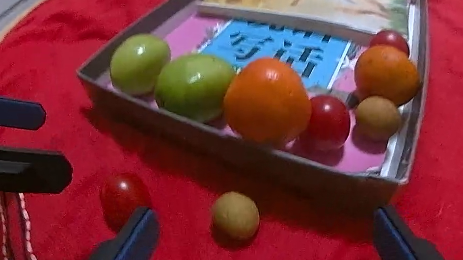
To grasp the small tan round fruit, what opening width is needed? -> ~2.3 cm.
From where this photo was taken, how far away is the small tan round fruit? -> ~13.6 cm.
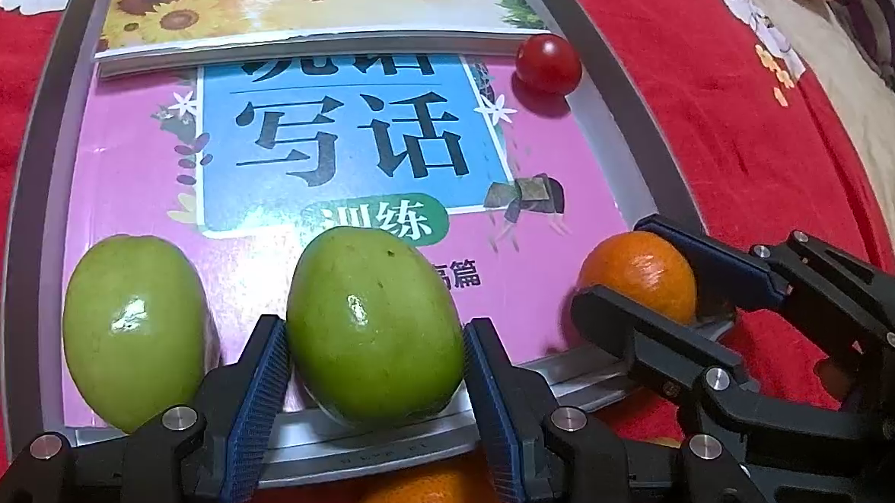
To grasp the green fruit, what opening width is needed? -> ~4.2 cm.
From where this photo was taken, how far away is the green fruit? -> ~9.9 cm.
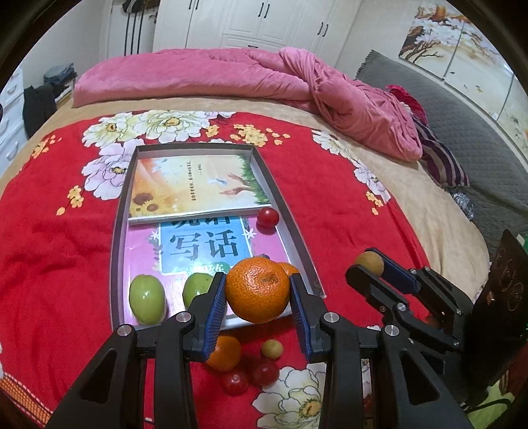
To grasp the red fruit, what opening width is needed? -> ~3.1 cm.
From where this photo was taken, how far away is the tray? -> ~19.2 cm.
